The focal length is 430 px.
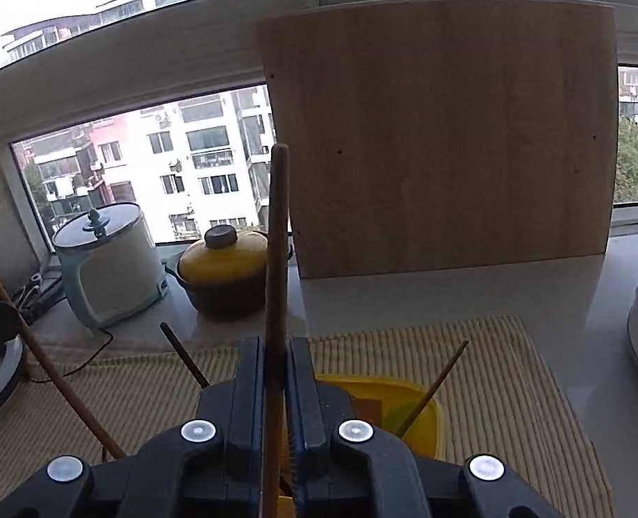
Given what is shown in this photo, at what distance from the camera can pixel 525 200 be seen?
632 millimetres

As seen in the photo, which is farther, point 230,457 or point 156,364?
point 156,364

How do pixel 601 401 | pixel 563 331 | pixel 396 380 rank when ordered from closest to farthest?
pixel 396 380
pixel 601 401
pixel 563 331

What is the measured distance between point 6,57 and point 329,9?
633 mm

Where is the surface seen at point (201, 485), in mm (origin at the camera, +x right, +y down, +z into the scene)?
(-21, 43, 70)

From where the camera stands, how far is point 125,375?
1.772 ft

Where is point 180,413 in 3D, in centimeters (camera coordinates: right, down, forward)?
(-16.4, 19.1, 48.1)

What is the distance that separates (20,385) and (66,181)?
0.46 meters

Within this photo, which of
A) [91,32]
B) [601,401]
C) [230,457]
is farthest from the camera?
[91,32]

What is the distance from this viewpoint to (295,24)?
53.5 cm

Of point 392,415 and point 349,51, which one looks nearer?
point 392,415

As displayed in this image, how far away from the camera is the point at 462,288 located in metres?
0.64

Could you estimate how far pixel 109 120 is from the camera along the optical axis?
711 mm

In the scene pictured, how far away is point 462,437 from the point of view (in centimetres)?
41.3

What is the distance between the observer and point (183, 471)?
0.223 ft

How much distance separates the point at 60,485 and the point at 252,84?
0.67m

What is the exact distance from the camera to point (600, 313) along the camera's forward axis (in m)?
0.53

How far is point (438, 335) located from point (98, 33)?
70.0cm

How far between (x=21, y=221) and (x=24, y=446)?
1.870 ft

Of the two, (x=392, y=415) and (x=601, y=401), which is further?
(x=601, y=401)

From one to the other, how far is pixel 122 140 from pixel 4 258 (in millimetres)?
374

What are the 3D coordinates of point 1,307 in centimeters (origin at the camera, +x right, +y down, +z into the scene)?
(-14.1, 2.4, 15.3)

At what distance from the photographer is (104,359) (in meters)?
0.56
